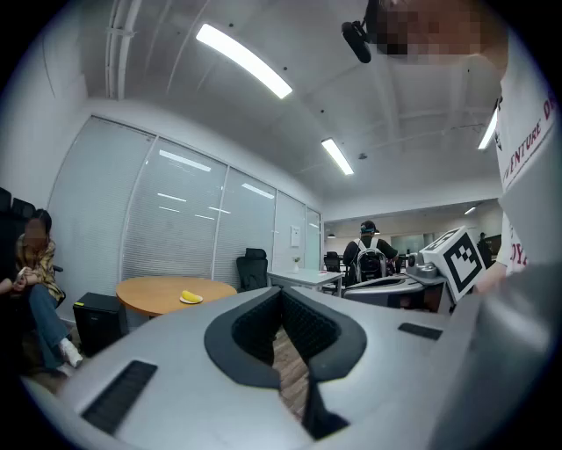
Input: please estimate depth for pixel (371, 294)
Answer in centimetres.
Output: It's 13.6 centimetres away.
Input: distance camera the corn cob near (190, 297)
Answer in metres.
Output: About 0.695 metres.
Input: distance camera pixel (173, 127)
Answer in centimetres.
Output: Depth: 126.5 centimetres.
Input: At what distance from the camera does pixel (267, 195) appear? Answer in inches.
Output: About 97.4 inches.
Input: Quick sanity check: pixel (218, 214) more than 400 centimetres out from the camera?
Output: Nope
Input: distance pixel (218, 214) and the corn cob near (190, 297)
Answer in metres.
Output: Roughly 1.237 metres.
